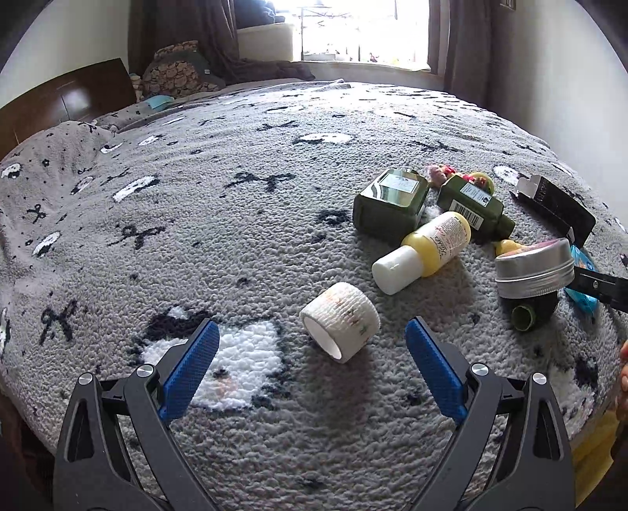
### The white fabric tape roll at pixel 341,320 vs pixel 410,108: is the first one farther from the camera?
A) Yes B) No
B)

